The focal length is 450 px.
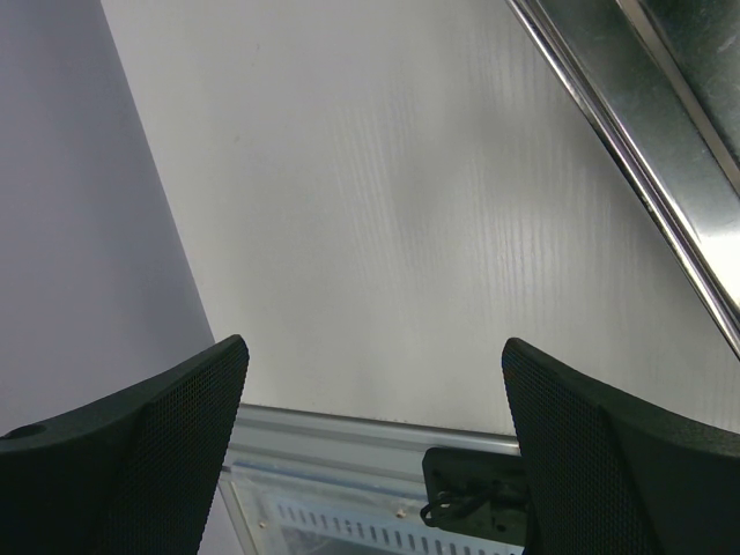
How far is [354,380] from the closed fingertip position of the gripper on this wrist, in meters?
0.171

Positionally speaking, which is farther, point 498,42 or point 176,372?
point 498,42

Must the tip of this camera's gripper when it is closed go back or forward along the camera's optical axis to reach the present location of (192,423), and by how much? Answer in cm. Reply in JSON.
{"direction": "back", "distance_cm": 4.4}

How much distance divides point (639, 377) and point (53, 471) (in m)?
0.255

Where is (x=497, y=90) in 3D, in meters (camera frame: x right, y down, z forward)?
(0.055, -0.087, 0.206)

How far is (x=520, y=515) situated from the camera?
0.293 metres

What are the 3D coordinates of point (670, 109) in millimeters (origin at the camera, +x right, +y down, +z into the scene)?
(121, -71, 185)

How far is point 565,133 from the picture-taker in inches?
8.00

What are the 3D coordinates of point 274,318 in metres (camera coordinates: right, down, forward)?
(-0.072, 0.026, 0.316)

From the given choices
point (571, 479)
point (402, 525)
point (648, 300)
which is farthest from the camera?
point (402, 525)

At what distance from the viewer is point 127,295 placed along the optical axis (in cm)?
33.4

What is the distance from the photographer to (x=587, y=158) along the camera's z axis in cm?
20.4

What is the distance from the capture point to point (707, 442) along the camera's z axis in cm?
6.4

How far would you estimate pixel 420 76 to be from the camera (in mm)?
216

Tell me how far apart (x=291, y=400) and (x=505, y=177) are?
22.7cm

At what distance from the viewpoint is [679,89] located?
0.594 feet

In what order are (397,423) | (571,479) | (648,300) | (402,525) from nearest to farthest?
1. (571,479)
2. (648,300)
3. (397,423)
4. (402,525)

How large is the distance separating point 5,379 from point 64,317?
48 millimetres

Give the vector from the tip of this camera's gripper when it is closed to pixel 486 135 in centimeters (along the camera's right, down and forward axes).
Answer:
(5.3, -9.0, 6.7)

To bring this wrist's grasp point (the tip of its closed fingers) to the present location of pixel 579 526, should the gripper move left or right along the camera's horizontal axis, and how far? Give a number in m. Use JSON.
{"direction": "right", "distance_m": 0.043}

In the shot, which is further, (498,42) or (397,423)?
(397,423)

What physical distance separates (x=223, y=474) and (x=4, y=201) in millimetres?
280

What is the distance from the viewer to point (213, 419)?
117 mm

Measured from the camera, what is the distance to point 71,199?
0.295 metres

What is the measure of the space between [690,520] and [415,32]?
21.1cm

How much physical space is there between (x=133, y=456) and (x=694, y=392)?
25.6 centimetres

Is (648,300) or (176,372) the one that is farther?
(648,300)
